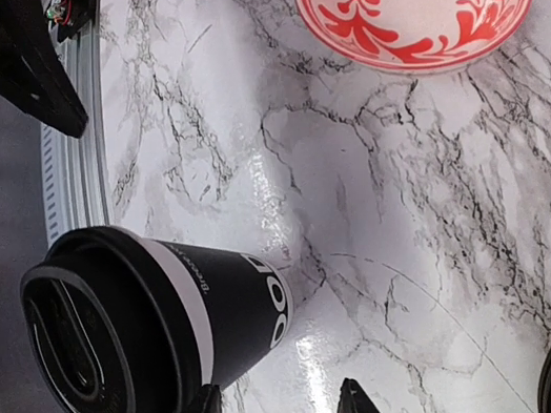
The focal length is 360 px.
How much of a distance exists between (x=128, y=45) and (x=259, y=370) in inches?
11.83

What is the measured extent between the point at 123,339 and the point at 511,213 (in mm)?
181

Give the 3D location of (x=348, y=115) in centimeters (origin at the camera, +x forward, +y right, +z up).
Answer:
(20.2, 4.2, 5.3)

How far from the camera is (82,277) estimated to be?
0.334 feet

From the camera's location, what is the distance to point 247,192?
228mm

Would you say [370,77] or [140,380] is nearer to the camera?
[140,380]

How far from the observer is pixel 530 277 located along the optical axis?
151 millimetres

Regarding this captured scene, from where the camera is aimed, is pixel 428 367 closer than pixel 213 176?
Yes

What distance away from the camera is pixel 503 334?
15.4 centimetres

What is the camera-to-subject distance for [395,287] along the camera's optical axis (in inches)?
7.18

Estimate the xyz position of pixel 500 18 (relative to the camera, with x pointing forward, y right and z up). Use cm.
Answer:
(13.5, 10.7, 9.1)

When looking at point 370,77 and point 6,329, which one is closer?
point 370,77

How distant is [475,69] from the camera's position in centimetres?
17.1

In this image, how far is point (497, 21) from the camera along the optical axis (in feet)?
0.445

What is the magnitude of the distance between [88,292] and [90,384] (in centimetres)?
4.0

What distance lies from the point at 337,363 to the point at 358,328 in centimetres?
2.5

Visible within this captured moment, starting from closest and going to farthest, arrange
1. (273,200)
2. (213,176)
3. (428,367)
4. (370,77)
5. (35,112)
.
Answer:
(35,112) < (428,367) < (370,77) < (273,200) < (213,176)

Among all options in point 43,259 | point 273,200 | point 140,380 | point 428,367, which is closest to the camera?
point 140,380

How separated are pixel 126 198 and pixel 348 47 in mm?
211

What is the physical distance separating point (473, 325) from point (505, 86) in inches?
5.06

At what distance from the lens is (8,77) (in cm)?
12.3

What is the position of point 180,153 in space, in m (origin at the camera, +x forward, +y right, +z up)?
(0.256, -0.069, 0.038)

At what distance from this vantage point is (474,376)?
15.7 centimetres
